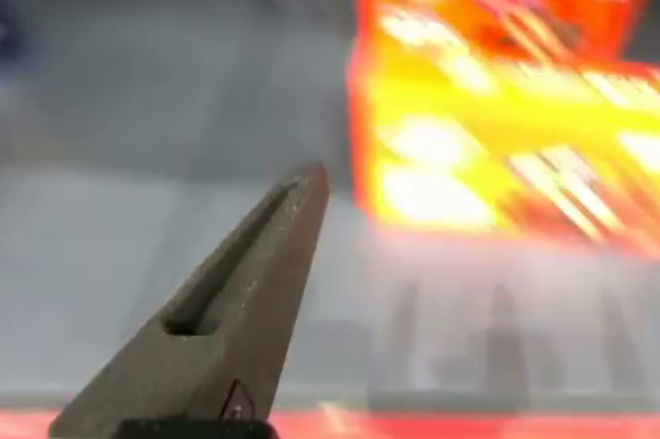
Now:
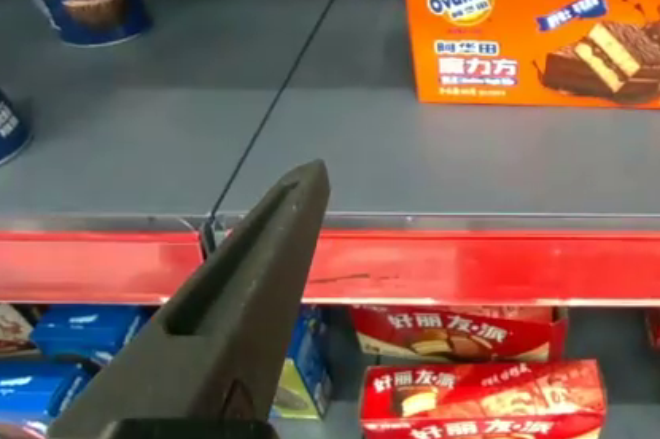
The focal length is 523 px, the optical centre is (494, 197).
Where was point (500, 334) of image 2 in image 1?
hidden
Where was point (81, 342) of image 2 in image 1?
out of view
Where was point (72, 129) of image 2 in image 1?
out of view
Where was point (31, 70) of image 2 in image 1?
out of view
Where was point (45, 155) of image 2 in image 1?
out of view
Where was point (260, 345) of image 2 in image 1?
on the gripper
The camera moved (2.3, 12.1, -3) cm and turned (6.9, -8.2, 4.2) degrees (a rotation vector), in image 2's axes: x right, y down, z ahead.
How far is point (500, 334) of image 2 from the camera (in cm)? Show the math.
Match in image 1: hidden, so can't triangulate
Depth ≈ 60.1 cm
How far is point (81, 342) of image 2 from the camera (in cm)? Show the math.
Match in image 1: out of view, so can't triangulate
Depth ≈ 53.5 cm
